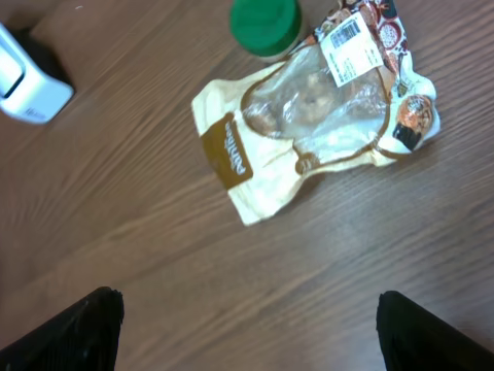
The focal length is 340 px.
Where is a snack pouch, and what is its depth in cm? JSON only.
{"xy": [331, 112], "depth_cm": 28.9}
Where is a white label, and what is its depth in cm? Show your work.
Position in the image: (349, 47)
Edge pixels: (337, 26), (361, 74)
Size in pixels = √((361 − 337)² + (74 − 26)²) = 54 px
Physical size ≈ 4.7 cm
Depth = focal length × physical size ÷ size in pixels = 340 × 4.7 ÷ 54 = 29.6 cm
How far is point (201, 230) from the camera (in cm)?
43.5
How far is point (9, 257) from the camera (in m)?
0.59
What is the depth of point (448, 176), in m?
0.32
